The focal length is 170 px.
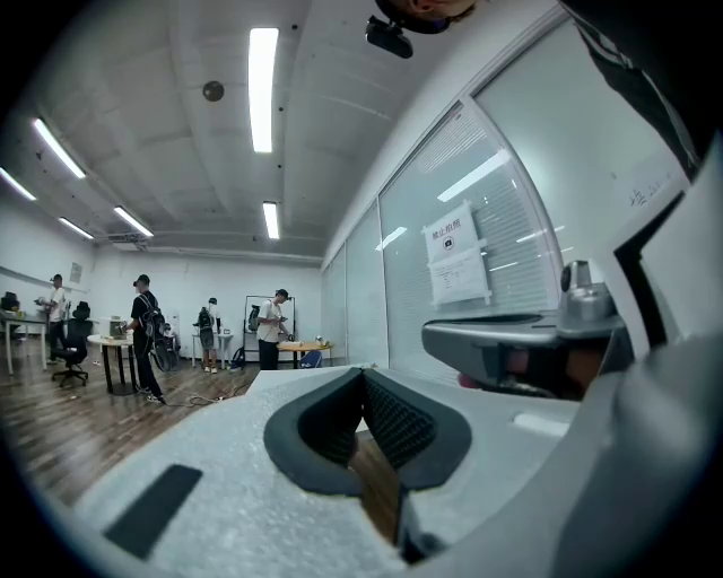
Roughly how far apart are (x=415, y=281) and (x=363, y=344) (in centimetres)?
101.7

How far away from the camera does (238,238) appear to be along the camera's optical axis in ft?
12.761

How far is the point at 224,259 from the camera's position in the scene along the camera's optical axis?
148.43 inches

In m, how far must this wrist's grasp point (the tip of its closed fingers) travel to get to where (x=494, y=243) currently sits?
0.785

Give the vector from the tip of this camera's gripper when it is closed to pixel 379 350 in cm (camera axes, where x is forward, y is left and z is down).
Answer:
(133.3, -14.2, 52.3)

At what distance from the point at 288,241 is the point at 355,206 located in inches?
114.54

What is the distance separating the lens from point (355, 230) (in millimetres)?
2208

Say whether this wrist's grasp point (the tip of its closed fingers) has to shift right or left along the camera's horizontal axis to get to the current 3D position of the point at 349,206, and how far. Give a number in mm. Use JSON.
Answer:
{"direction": "left", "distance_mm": 203}

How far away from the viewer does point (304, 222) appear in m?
4.079

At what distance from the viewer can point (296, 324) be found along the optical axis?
13.574 feet

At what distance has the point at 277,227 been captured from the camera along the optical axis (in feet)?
9.410

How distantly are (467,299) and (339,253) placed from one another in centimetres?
241.2

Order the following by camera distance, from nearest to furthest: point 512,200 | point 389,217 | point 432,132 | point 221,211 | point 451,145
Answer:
point 512,200 → point 451,145 → point 432,132 → point 389,217 → point 221,211

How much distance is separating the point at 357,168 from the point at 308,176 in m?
0.965

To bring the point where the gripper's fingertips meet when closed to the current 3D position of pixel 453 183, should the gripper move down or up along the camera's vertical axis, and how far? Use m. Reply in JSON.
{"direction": "up", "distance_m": 0.623}

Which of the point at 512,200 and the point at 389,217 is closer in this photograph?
the point at 512,200

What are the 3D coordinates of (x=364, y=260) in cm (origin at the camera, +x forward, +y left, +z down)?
(186.5, -2.5, -28.1)

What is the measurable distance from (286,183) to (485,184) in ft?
10.648

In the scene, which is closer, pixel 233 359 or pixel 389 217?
pixel 389 217

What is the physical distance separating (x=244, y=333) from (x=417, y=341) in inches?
160.71

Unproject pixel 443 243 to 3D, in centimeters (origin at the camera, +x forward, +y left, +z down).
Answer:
(85.8, -44.1, -23.0)

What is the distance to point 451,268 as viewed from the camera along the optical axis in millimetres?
807

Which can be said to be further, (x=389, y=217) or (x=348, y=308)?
(x=348, y=308)

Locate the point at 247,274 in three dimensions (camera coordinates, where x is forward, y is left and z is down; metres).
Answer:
(3.951, 2.970, -0.276)

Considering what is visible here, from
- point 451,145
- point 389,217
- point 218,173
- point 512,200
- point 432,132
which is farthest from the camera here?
point 218,173

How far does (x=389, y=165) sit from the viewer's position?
1.437 m

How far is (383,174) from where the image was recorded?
5.011 feet
